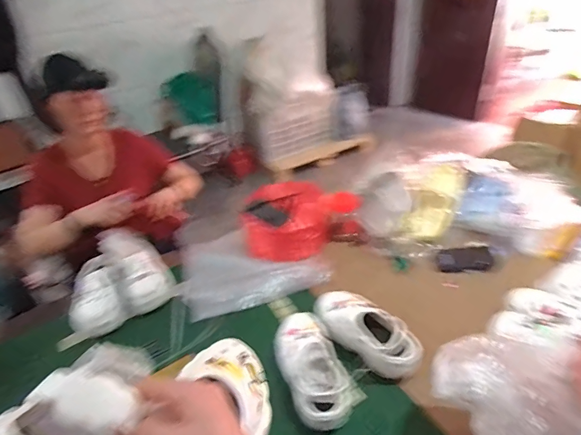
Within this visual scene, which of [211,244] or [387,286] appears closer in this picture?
[387,286]

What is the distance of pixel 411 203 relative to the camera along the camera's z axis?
1.126 m

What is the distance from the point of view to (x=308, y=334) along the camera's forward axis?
817 mm

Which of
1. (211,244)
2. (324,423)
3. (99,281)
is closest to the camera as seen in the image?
(324,423)

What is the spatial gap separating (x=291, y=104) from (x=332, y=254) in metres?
1.625

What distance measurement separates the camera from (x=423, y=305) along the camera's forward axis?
1048 millimetres

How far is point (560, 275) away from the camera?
90.2cm

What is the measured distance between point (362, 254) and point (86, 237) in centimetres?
84.0

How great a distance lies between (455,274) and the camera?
3.461 ft

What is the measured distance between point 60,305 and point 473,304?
3.676ft

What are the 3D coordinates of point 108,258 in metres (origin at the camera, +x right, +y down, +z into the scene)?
(-0.507, 0.114, 1.048)

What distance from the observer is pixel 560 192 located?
3.847 ft

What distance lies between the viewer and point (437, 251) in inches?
42.78

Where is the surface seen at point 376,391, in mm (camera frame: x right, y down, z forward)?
(178, 360, 778)

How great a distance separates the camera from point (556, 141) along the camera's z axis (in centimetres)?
241.6

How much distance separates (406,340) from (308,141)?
2.209 meters

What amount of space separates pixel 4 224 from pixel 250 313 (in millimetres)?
1084

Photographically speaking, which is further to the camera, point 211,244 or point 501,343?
point 211,244

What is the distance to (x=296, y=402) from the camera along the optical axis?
2.428 ft

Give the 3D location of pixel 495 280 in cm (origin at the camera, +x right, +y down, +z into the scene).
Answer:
(56.2, 17.2, 103.0)

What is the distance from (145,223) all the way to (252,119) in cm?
144.0

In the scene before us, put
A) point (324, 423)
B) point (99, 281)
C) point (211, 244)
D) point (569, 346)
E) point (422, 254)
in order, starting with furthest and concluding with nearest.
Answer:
1. point (211, 244)
2. point (422, 254)
3. point (99, 281)
4. point (324, 423)
5. point (569, 346)
